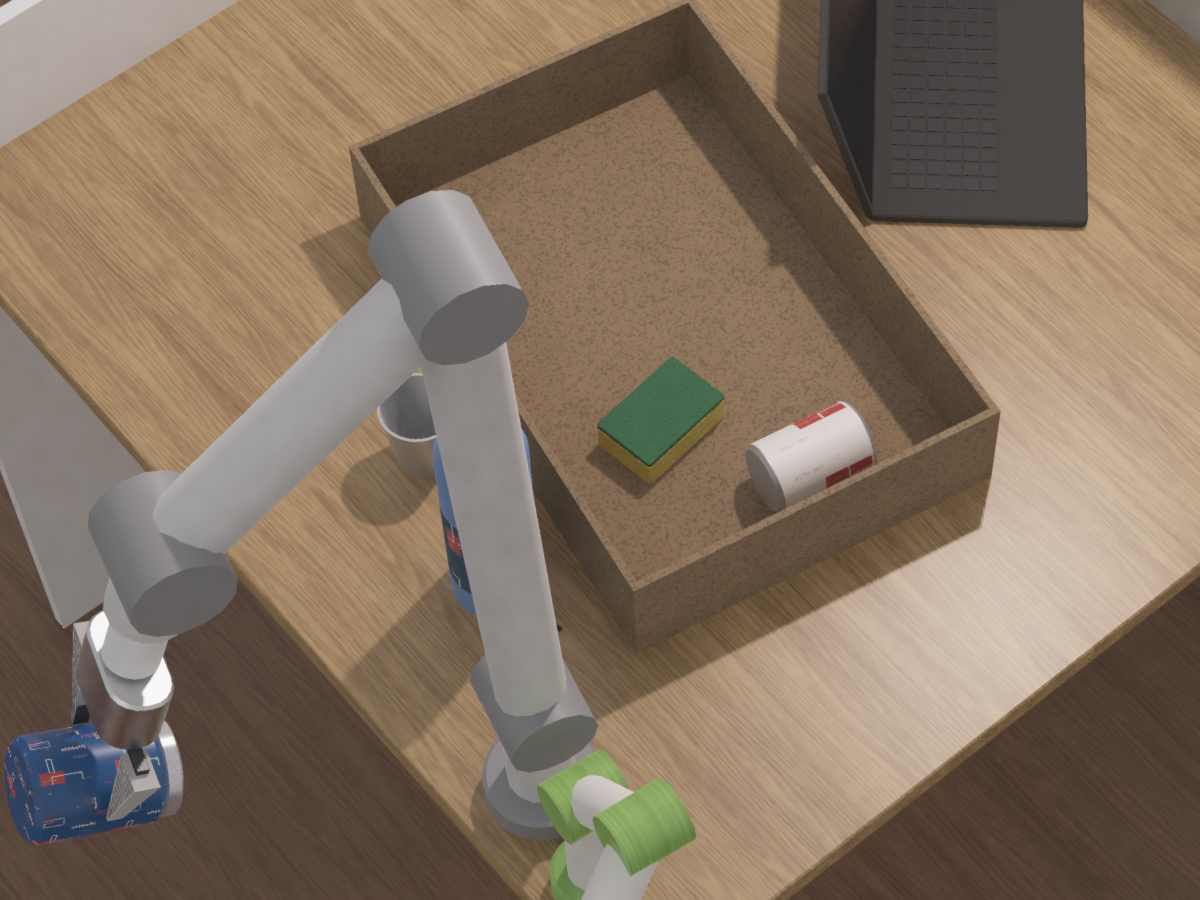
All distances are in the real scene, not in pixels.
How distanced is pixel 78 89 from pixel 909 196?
2.956 ft

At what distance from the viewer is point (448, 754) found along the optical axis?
2890mm

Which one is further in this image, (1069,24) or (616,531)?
(1069,24)

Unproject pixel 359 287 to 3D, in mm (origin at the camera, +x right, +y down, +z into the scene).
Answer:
(-249, -168, 3183)

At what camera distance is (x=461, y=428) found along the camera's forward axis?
2271 millimetres

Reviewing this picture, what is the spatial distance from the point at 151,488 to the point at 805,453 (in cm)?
89.1

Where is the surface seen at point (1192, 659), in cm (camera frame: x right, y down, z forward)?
(76.2, 27.0, 395.7)

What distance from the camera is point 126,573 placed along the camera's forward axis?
222.7cm

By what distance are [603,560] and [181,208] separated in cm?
67.0

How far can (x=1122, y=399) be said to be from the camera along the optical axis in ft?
10.097

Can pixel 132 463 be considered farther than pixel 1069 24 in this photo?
Yes

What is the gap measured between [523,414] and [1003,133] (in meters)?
0.655

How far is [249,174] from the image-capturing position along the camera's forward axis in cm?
326.7

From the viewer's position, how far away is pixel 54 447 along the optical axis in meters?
3.743

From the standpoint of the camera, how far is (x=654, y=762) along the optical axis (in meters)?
2.878

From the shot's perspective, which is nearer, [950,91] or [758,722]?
[758,722]

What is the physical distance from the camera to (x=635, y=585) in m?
2.843

